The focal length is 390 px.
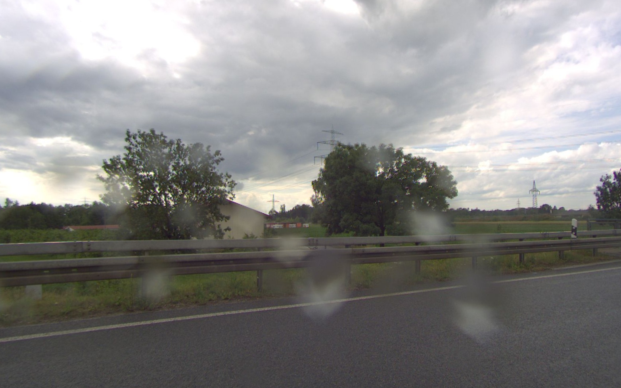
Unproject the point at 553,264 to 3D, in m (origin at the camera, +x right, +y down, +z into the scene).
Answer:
(6.44, 1.82, 10.71)

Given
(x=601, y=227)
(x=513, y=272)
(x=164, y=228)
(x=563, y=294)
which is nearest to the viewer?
(x=563, y=294)

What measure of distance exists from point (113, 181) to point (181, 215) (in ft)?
17.5

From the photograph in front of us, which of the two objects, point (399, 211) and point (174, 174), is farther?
point (399, 211)

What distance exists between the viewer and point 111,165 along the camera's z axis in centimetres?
2437

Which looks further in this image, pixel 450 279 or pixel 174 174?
pixel 174 174

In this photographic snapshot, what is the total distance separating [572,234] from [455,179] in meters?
22.7

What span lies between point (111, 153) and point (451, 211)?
2857 cm

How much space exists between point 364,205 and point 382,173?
18.6ft

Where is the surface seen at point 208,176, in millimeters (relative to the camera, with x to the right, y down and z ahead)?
(-6655, -1103, 25064)

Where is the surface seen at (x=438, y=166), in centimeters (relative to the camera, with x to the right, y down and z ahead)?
(1183, -248, 3704)

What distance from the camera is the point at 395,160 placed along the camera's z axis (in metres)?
35.7

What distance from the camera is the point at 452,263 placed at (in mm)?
10452

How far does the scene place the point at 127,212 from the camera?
25.0 m

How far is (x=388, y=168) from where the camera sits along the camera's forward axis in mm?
35313

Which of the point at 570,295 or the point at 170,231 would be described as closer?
the point at 570,295

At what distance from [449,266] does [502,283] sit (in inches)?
93.4

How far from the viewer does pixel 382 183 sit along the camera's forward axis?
108 feet

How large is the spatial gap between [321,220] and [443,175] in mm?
12328

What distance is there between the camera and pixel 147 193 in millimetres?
23765

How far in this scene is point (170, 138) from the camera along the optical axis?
83.8 ft

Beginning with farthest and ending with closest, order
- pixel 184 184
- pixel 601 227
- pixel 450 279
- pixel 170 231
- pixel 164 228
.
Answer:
pixel 170 231 → pixel 164 228 → pixel 184 184 → pixel 601 227 → pixel 450 279

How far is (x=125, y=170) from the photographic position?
77.8 ft
